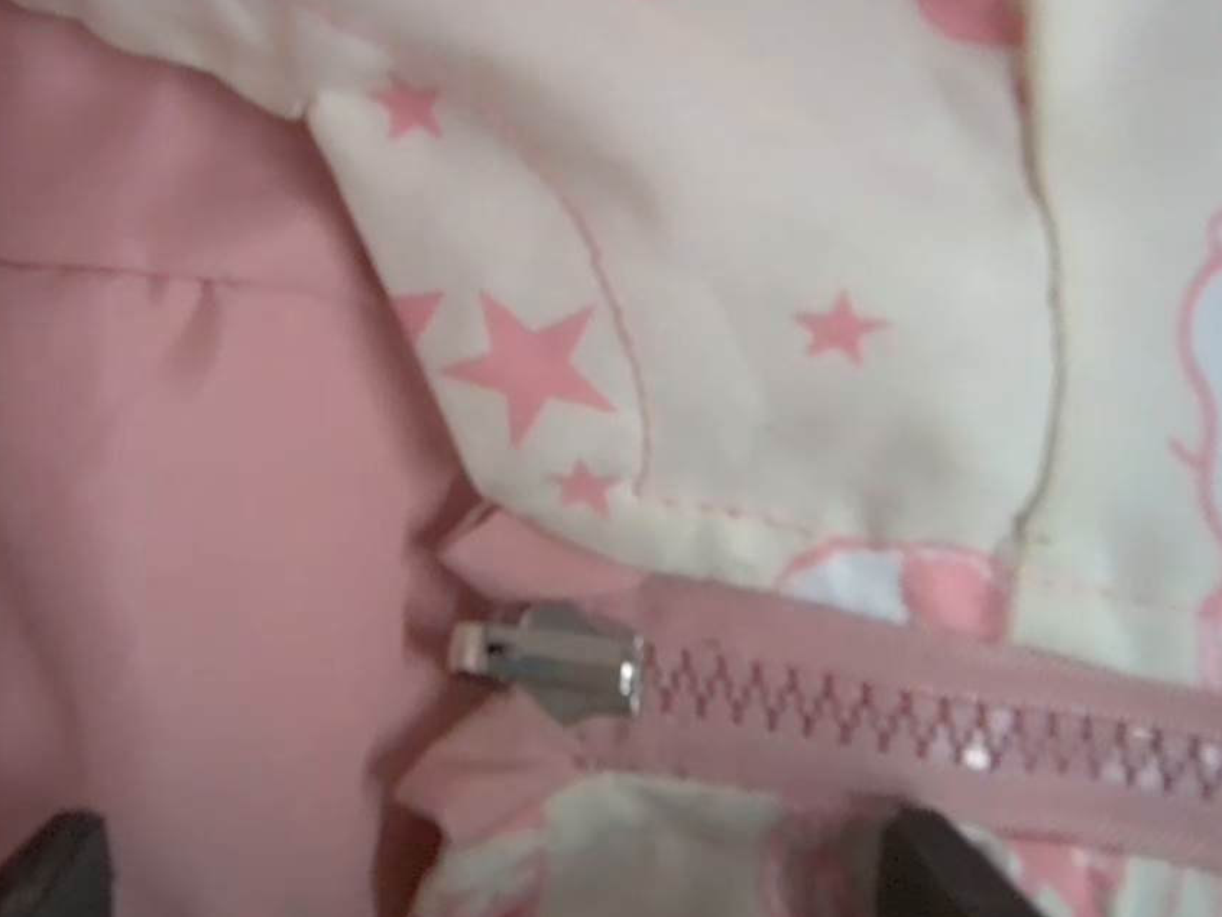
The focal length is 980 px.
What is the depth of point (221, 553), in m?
0.11
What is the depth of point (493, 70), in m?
0.09
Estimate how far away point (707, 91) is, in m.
0.09
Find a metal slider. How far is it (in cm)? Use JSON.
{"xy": [561, 666], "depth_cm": 9.7}
